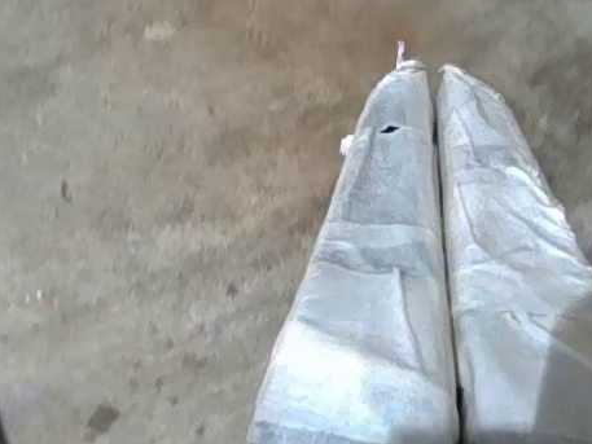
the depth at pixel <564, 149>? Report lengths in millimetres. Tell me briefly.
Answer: In this image, the depth of pixel <564, 149> is roughly 762 mm.
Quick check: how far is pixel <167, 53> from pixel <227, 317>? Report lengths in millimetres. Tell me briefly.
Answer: A string stretched from pixel <167, 53> to pixel <227, 317> would measure 255 mm.
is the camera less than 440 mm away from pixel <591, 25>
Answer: nope
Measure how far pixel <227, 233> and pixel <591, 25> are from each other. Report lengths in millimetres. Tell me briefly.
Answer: Taking depth into account, pixel <227, 233> and pixel <591, 25> are 415 mm apart.
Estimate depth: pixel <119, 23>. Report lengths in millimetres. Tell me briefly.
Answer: Pixel <119, 23> appears at a camera distance of 791 mm.
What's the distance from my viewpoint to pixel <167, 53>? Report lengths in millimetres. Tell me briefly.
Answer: Relative to the camera, pixel <167, 53> sits at a depth of 783 mm.
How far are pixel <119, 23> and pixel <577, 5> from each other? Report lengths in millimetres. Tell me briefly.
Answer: Going straight from pixel <119, 23> to pixel <577, 5> covers 451 mm.
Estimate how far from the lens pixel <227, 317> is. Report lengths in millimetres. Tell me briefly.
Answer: The distance between the lens and pixel <227, 317> is 709 mm.
